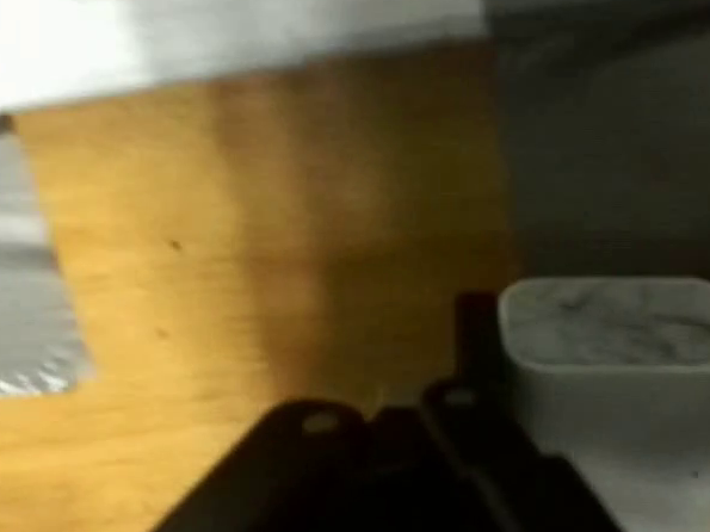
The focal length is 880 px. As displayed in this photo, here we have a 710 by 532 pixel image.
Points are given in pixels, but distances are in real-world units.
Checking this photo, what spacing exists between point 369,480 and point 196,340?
0.072m

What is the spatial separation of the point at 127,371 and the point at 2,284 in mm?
28

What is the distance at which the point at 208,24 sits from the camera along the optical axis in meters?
0.139

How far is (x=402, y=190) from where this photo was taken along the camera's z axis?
0.160 meters

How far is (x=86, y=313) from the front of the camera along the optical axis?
17.9 cm

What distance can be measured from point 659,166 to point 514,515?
0.269 feet

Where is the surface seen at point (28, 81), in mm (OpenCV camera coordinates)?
(-51, -29, 147)

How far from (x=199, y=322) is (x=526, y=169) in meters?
0.070

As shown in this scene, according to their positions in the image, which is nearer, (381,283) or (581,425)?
(581,425)

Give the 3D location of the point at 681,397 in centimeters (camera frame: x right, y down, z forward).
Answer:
(5.3, 2.1, 13.6)

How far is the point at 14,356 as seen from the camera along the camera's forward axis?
184 millimetres

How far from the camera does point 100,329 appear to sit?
0.590ft

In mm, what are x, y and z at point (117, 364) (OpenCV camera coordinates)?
(-47, 20, 182)

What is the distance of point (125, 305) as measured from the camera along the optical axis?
17.7 cm

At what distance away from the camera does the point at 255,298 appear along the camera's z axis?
17.3 centimetres

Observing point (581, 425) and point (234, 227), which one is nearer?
point (581, 425)

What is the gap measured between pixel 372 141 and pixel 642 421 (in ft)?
0.221

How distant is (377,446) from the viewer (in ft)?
0.396

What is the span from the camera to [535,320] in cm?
14.6

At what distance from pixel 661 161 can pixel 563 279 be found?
0.027 m
